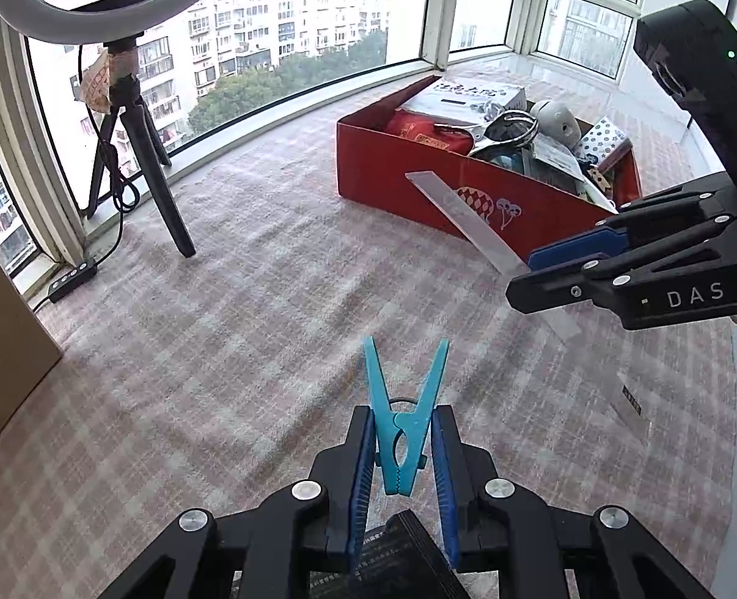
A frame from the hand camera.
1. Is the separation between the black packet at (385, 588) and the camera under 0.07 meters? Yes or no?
no
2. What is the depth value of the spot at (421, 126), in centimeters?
36.5 centimeters
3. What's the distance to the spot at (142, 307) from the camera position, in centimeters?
29.8 centimeters
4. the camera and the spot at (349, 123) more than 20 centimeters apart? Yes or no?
yes
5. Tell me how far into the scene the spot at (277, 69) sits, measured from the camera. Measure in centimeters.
52.7 centimeters
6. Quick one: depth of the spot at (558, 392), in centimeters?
24.7 centimeters
